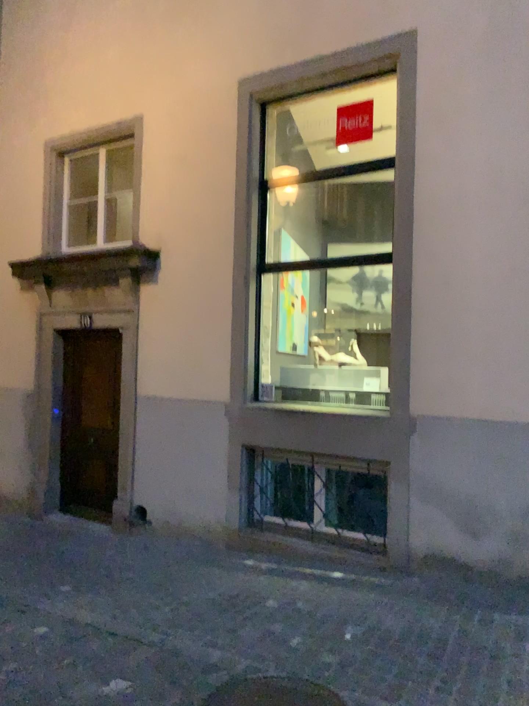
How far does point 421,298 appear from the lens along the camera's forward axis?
475 cm

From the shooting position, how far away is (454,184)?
15.2 ft

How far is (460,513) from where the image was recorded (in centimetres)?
451

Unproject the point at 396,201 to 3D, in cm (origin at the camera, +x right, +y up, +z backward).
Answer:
(110, 119, -484)

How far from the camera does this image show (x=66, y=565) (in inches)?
194

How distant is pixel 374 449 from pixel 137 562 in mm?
2222

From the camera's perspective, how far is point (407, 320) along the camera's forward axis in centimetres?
480

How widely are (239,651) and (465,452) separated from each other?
2.24 metres

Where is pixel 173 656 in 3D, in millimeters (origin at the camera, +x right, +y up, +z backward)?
(-508, -1757, -3307)

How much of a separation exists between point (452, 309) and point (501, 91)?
5.47 feet

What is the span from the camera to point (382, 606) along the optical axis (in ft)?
12.8

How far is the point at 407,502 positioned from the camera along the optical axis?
4.75m

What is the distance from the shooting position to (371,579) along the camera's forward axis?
14.4 ft

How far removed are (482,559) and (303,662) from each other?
187 cm

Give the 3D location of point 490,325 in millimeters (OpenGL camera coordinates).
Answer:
(1717, 150, -4422)

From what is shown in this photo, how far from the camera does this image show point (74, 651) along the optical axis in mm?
3418

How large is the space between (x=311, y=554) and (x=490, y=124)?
3.75 metres

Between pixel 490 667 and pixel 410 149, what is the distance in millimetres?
3697
